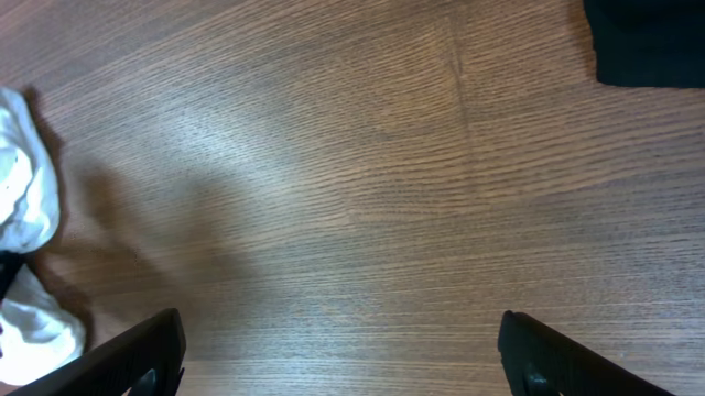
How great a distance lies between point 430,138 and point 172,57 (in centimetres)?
17.7

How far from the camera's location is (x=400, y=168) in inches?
8.09

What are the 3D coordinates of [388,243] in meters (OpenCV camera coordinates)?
(0.024, 0.028, 0.217)

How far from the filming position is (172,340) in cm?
8.7

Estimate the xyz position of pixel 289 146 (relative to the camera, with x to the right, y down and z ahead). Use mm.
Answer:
(-37, -31, 223)

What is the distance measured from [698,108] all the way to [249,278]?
0.870ft

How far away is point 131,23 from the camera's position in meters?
0.240

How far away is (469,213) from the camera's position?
199mm

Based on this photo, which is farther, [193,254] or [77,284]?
[77,284]

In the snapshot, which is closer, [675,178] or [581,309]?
[675,178]

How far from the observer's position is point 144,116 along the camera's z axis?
25.1cm

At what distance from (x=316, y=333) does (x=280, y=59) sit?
7.10 inches

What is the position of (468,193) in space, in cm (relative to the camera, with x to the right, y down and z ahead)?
(6.6, -0.2, 19.7)

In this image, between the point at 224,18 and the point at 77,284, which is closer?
the point at 224,18

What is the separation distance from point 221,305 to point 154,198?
0.307 feet

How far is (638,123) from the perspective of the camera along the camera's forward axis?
16.8 cm

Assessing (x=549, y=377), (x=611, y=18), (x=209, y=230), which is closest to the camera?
(x=549, y=377)

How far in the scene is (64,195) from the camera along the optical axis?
0.957ft

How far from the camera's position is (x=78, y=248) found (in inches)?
11.75

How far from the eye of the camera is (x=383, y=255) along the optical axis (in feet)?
0.718

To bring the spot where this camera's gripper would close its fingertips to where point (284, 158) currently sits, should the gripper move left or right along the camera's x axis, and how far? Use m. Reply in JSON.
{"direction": "left", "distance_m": 0.040}

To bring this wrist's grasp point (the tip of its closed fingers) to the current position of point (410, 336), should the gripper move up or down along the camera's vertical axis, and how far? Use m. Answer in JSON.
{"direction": "down", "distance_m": 0.053}

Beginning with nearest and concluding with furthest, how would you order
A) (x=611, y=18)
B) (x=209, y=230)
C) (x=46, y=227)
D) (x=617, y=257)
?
(x=611, y=18) < (x=617, y=257) < (x=209, y=230) < (x=46, y=227)

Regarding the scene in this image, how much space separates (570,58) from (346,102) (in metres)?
0.115

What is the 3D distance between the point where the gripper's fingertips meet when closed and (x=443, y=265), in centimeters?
12.8

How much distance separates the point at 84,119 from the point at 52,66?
4.6 cm

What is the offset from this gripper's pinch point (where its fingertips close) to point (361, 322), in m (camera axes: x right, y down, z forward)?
(0.009, 0.047, 0.138)
